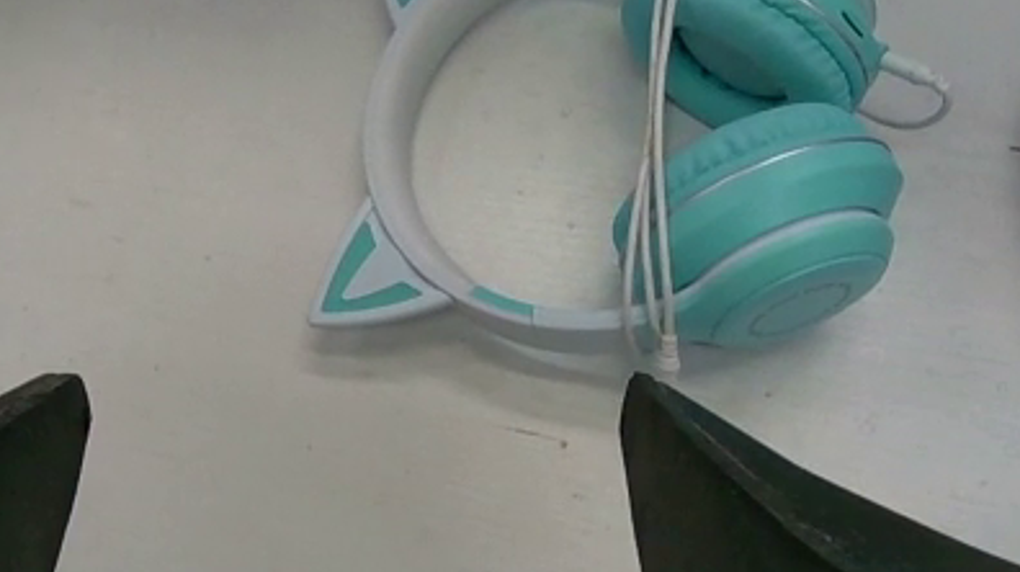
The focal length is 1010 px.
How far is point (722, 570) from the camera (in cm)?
10.7
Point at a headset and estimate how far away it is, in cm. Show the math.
Position in the image: (748, 21)
Endpoints: (370, 94), (898, 166)
Size in pixels = √((898 − 370)² + (166 − 94)²) = 533 px
Real size ≈ 18.3 cm
Depth = focal length × real size ÷ size in pixels = 1010 × 18.3 ÷ 533 = 34.7 cm
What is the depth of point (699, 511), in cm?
11.6
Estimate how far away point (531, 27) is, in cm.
41.3
